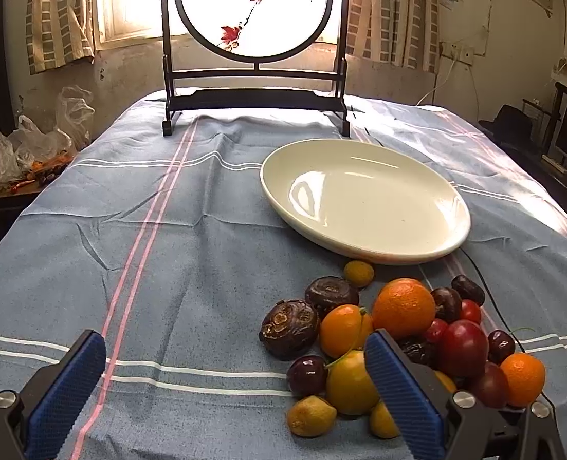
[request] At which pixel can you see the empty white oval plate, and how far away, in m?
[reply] (367,197), 0.387 m
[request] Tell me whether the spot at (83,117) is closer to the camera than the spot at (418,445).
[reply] No.
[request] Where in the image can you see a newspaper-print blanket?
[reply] No newspaper-print blanket visible.
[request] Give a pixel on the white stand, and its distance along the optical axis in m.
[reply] No white stand visible.
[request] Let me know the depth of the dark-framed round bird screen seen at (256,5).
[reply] 0.488 m.
